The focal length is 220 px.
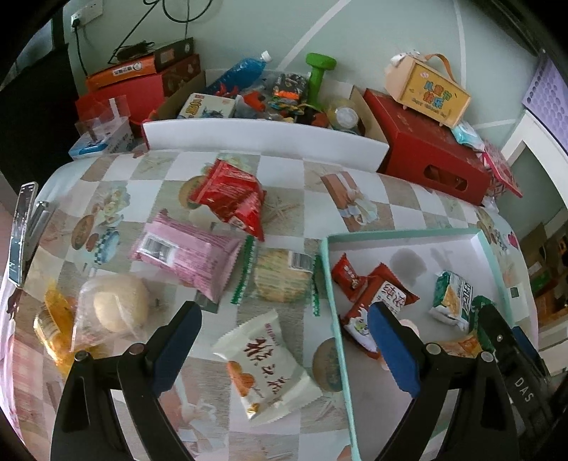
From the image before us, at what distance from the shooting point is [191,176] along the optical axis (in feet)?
0.842

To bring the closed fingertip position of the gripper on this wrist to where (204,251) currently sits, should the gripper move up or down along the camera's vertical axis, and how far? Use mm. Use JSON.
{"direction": "up", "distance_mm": 28}

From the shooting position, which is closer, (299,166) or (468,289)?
(468,289)

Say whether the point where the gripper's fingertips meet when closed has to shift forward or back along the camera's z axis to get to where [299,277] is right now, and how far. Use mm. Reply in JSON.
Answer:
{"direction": "forward", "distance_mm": 61}

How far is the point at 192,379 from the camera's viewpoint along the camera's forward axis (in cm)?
15.1

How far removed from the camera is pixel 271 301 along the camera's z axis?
0.182 m

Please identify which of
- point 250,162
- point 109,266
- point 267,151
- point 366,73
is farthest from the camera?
point 366,73

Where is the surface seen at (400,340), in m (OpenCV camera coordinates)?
(0.047, 0.039, 0.072)

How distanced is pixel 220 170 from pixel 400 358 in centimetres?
21.3

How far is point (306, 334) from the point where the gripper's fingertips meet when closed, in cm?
7.6

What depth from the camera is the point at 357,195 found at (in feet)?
0.894

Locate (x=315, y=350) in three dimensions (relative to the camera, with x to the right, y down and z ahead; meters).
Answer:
(0.029, 0.096, 0.179)

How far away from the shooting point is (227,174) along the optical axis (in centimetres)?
19.8

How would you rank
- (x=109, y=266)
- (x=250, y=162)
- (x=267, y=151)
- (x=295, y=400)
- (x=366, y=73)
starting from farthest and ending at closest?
1. (x=366, y=73)
2. (x=267, y=151)
3. (x=250, y=162)
4. (x=109, y=266)
5. (x=295, y=400)

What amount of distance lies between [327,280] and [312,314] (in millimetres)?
35

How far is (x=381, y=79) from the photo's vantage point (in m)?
0.414

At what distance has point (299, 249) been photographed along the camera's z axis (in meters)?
0.228

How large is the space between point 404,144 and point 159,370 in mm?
448

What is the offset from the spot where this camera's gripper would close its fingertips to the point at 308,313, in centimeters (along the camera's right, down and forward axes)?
(2.4, 3.0, 6.6)

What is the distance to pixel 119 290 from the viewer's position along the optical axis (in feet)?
0.470

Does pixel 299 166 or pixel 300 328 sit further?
pixel 299 166

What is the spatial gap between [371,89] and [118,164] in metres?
0.609

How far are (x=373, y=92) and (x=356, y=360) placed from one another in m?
0.580

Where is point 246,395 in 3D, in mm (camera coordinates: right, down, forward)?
(-28, 118, 138)

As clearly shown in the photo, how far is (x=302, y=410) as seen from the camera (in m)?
0.149

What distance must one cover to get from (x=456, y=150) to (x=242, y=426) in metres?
0.614

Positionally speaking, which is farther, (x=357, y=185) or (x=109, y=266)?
(x=357, y=185)
